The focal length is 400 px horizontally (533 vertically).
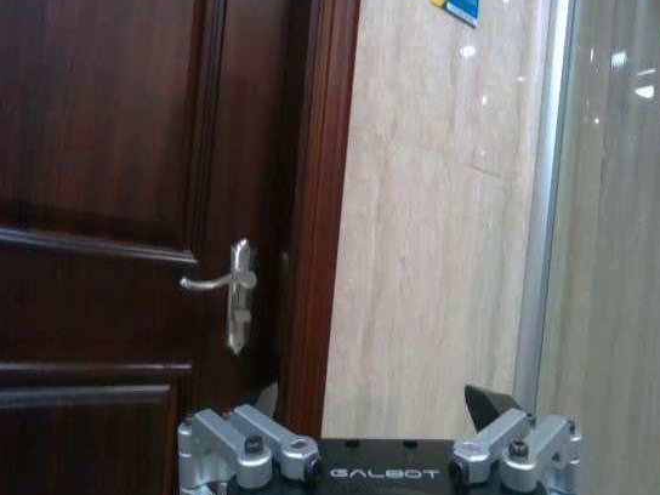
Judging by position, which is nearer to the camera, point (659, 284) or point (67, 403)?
point (67, 403)

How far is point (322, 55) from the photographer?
0.63 meters

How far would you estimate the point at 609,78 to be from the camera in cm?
93.8

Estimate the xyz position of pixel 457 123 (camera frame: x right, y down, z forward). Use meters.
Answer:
(0.249, -0.180, 0.759)

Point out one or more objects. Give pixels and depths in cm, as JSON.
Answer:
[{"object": "handle", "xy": [232, 290], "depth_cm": 65.1}, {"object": "door", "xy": [94, 212], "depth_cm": 58.7}]

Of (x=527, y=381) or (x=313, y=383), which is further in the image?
(x=527, y=381)

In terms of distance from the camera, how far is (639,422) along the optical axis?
1045 mm

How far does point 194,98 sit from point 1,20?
236 millimetres

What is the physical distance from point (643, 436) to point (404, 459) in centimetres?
131.1

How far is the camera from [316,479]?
129 mm

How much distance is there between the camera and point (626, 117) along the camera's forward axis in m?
0.98

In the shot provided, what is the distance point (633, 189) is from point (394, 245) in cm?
75.4

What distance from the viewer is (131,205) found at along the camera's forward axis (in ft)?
1.99

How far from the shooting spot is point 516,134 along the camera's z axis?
830mm

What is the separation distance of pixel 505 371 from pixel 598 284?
34.5cm

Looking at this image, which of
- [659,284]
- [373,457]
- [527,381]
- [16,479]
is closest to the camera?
[373,457]

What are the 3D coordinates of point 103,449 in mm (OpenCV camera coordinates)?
(-329, 222, 591)

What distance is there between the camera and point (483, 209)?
788 mm
